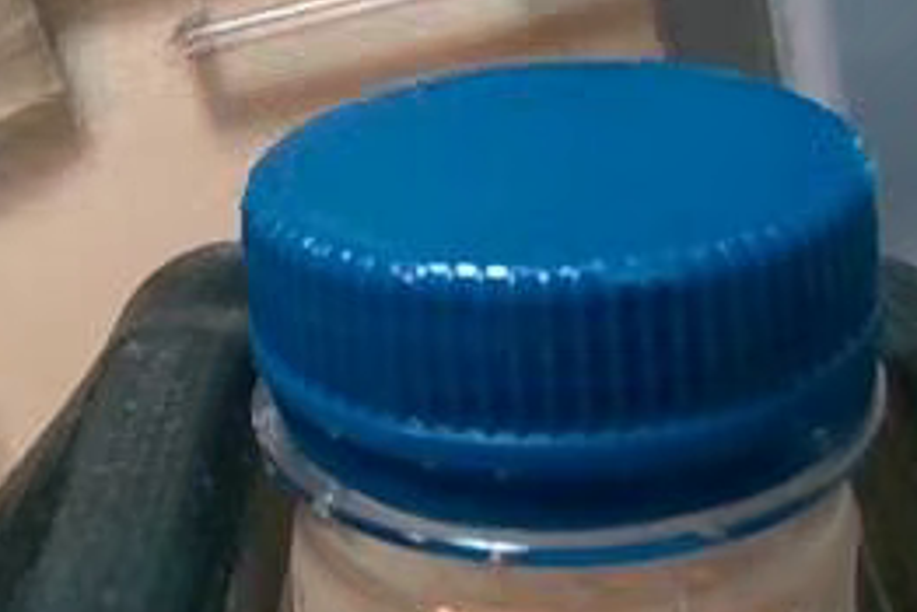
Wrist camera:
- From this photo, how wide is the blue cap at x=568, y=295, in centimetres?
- Around 3.0 cm
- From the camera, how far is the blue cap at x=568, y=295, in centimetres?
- Around 5.9 cm
